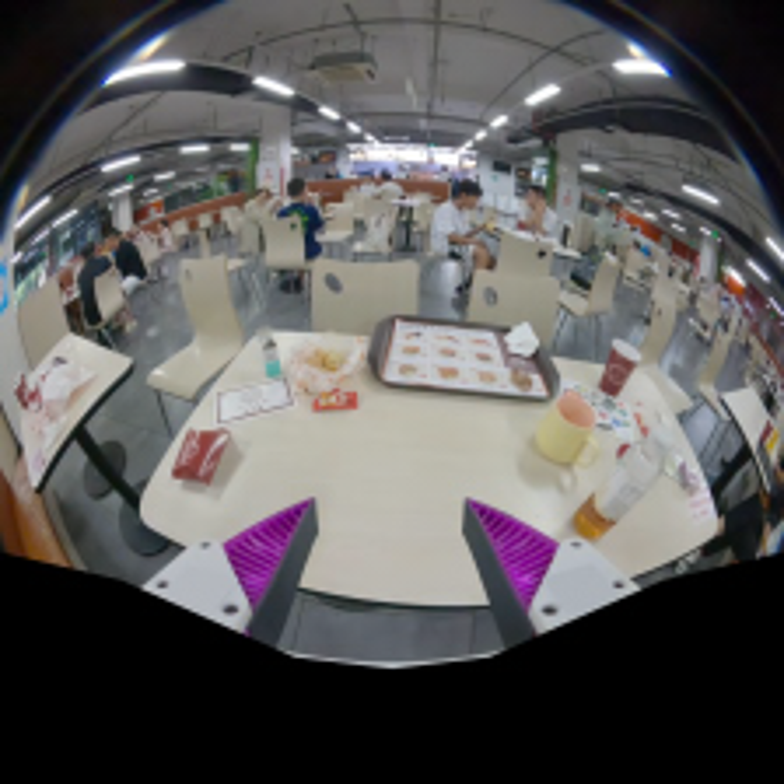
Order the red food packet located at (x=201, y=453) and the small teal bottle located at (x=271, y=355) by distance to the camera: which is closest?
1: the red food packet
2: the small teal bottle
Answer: 1
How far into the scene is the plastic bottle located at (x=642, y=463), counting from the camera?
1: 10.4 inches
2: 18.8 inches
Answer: 1
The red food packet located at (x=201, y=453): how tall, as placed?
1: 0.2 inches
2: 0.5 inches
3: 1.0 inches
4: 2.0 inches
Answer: 4
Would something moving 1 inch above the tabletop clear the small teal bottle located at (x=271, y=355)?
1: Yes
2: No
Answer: 2
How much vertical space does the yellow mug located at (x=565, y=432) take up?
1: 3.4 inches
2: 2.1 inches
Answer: 1
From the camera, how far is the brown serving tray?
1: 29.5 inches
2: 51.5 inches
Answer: 1
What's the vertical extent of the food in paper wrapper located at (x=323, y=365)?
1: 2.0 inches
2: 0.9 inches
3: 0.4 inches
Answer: 1
